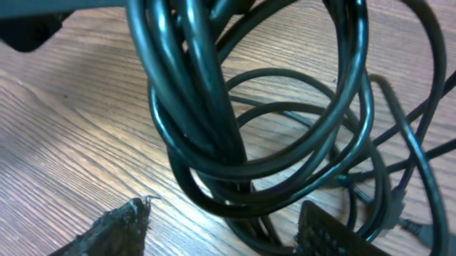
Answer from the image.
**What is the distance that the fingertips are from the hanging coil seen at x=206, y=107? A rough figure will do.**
5 cm

